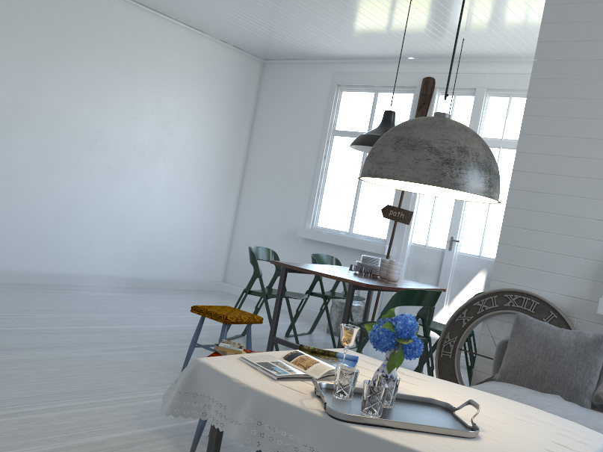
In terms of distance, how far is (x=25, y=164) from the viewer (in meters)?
7.65

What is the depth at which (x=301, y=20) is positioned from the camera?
7.91 metres

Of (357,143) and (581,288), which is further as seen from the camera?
(357,143)

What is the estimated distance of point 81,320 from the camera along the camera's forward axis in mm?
6418

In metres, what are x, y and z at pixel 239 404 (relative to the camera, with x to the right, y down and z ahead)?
(-0.24, 0.69, 2.54)

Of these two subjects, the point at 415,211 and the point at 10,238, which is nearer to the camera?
the point at 10,238

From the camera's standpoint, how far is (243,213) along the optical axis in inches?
406

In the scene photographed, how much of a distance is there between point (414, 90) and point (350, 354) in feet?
19.3

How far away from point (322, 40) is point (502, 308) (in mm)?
4804

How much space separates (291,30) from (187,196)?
111 inches

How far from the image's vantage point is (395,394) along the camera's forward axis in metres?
2.54

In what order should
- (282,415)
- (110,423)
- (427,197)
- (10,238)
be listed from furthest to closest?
(427,197) → (10,238) → (110,423) → (282,415)

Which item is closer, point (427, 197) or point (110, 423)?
point (110, 423)

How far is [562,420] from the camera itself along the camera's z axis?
2.90m

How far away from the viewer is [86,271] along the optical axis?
8487mm

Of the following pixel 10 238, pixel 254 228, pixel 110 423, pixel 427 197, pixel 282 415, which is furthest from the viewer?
pixel 254 228

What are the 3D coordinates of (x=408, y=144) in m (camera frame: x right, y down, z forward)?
(0.42, -0.32, 2.59)

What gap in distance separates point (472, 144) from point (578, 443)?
1246 mm

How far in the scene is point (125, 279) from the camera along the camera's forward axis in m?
8.95

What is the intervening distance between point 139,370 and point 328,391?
9.19ft

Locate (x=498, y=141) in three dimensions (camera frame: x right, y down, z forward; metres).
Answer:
(2.34, -1.01, 7.92)

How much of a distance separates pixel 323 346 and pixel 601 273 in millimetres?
3371

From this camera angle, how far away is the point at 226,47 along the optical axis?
9.75 m
